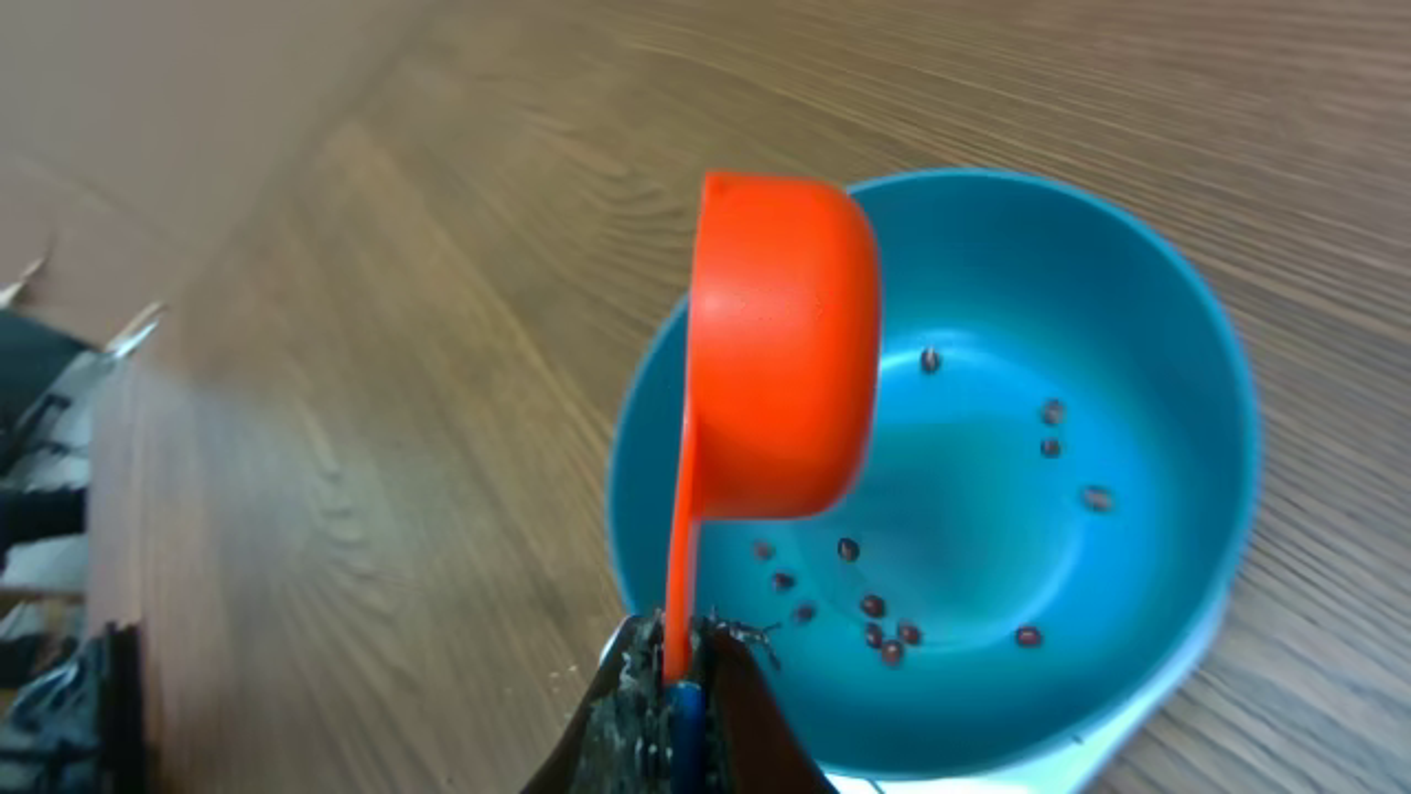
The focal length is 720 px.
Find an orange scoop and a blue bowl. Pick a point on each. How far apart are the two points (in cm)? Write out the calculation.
Orange scoop: pixel (785, 301), depth ≈ 10.4 cm
Blue bowl: pixel (1061, 307), depth ≈ 21.6 cm
Difference in the image plane ≈ 9.8 cm
Depth difference = 21.6 - 10.4 = 11.2 cm
Straight-line distance = √(difference in the image plane² + depth difference²) = √(9.8² + 11.2²) = 14.9 cm
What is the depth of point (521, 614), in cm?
35.0
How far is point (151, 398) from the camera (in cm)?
70.0
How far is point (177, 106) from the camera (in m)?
0.698
